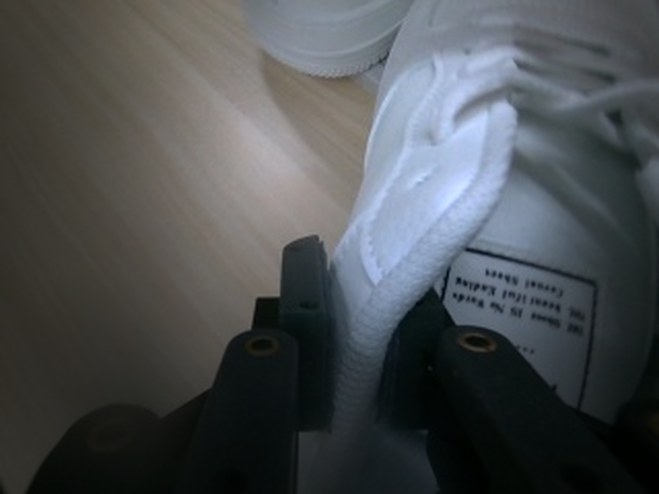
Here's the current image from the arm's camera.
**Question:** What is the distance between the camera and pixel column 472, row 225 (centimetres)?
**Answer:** 8.4

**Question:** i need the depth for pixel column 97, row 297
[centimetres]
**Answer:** 20.4

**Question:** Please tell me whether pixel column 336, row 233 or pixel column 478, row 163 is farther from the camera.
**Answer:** pixel column 336, row 233

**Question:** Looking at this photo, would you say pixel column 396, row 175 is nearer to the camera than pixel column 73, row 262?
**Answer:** yes

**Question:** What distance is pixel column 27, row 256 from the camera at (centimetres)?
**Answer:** 21.2

